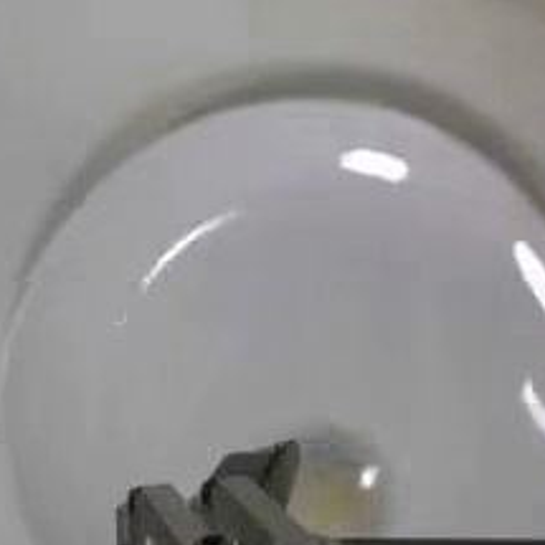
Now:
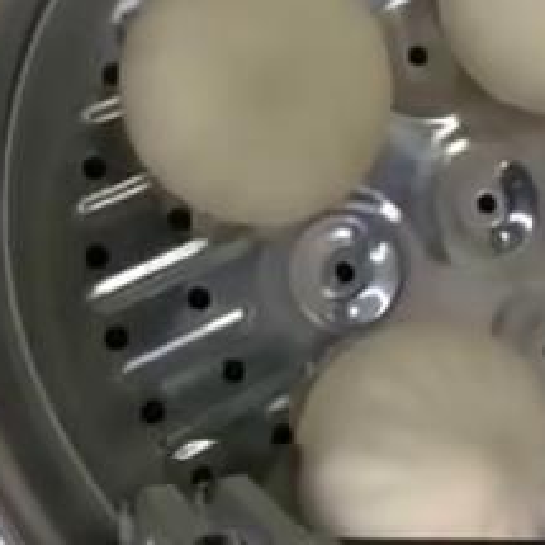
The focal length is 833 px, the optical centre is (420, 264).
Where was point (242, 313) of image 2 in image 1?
out of view
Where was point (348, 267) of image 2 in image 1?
out of view
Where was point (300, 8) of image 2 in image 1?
out of view
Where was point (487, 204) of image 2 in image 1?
out of view
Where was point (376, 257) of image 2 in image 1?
out of view
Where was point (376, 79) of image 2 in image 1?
out of view
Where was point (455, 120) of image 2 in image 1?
out of view
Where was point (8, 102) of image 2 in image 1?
out of view
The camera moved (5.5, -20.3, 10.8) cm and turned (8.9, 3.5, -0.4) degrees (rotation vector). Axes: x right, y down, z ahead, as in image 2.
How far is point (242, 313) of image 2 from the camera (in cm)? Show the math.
Match in image 1: out of view, so can't triangulate
Estimated depth ~ 23.8 cm
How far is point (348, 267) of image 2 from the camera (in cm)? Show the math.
Match in image 1: out of view, so can't triangulate
Estimated depth ~ 25.0 cm
